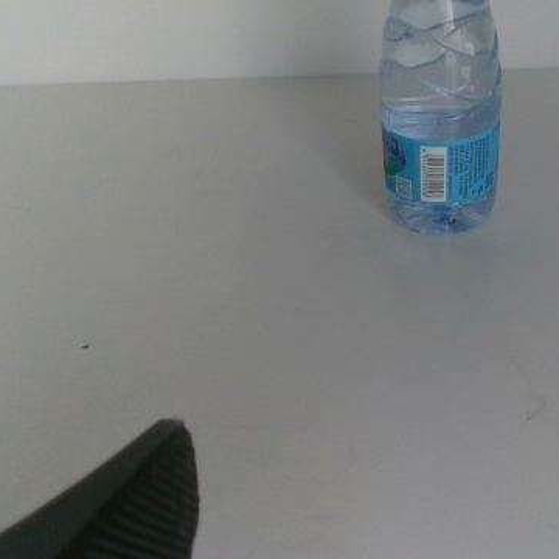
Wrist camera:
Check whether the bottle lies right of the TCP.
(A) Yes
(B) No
(A)
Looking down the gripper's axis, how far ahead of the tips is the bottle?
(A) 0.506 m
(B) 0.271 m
(B)
